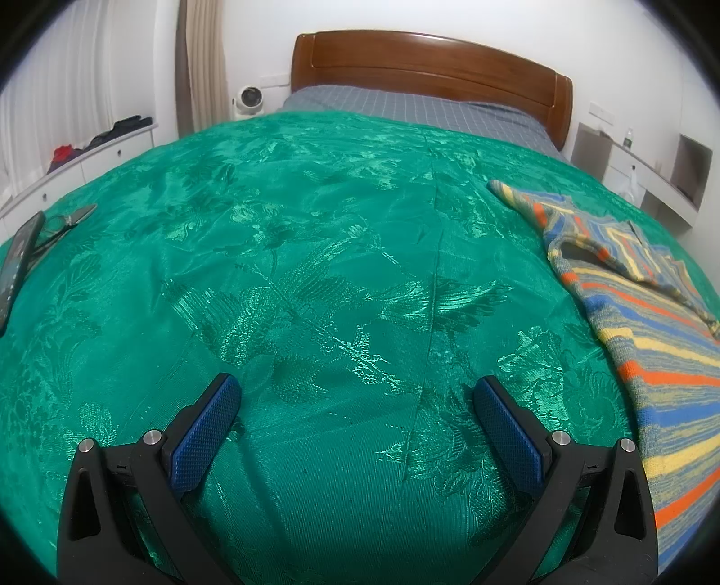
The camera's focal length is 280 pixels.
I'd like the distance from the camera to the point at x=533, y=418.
0.066 m
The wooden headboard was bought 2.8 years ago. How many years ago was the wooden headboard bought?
2.8 years ago
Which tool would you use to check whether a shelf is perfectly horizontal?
A spirit level
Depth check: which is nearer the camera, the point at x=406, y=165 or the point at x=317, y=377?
The point at x=317, y=377
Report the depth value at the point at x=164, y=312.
0.107 m
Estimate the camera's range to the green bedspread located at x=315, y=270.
0.134 m
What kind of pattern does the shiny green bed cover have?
It has a glossy leafy or floral pattern woven into the fabric.
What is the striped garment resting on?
The striped garment is lying on top of the green bed cover.
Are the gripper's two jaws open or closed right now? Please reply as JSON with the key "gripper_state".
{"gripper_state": "open"}
